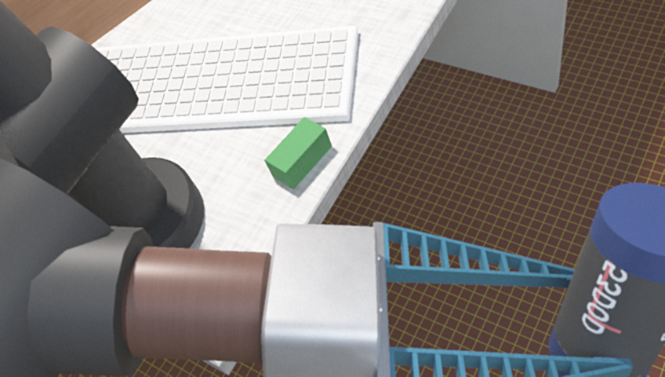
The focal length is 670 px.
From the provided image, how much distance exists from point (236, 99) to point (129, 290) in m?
0.453

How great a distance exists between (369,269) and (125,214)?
357 mm

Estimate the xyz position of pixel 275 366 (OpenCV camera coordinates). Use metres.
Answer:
(-0.026, 0.082, 0.306)

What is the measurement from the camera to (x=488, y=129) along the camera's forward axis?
148.4 cm

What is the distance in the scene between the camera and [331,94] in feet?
2.337

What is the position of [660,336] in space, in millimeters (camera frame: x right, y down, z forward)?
(153, 69, 310)

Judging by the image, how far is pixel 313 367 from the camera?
0.306 m

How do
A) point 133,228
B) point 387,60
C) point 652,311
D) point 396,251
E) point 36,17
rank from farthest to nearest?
point 396,251
point 36,17
point 387,60
point 133,228
point 652,311

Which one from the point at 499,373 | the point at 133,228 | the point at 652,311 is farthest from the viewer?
the point at 499,373

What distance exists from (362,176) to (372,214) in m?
0.102

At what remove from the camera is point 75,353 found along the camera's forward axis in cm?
30.8

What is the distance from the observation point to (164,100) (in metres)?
0.761

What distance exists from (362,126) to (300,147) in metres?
0.078

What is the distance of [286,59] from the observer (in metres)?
0.755

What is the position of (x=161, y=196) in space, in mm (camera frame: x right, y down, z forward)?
(-166, 8, 645)

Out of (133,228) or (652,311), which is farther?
(133,228)

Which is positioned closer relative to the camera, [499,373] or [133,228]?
[133,228]

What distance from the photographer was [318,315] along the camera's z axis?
0.984 ft

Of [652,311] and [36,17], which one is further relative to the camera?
[36,17]

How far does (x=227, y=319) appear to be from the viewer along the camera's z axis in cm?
31.2

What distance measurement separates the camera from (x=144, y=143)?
0.755 metres

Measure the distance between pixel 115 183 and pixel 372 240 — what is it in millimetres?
323

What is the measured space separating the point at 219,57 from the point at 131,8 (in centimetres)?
18.2
